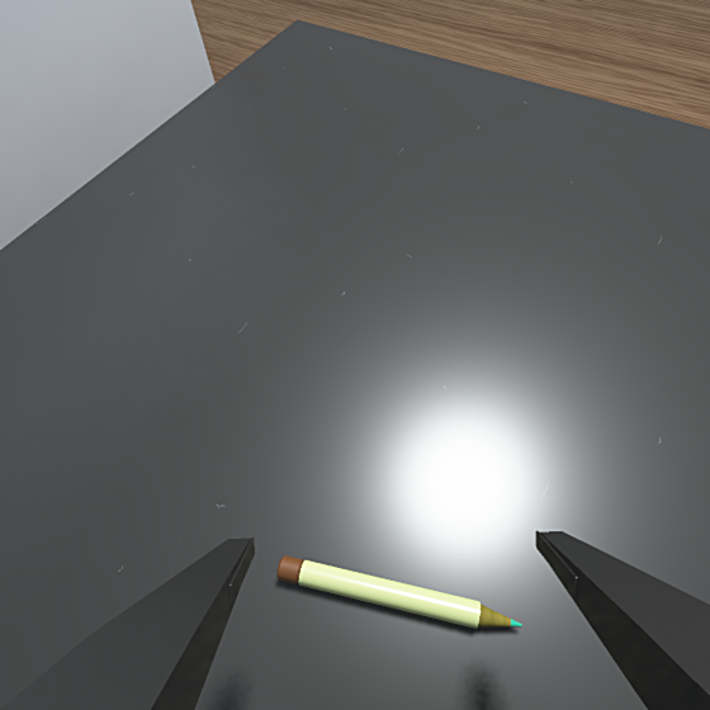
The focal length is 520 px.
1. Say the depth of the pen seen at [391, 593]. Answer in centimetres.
22.2
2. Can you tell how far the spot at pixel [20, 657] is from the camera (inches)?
8.9
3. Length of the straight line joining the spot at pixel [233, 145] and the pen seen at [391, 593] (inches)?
13.7
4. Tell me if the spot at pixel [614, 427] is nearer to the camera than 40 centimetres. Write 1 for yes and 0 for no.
1
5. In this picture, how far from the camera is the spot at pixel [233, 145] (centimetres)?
41.3
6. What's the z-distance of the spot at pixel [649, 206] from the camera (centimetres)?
34.9
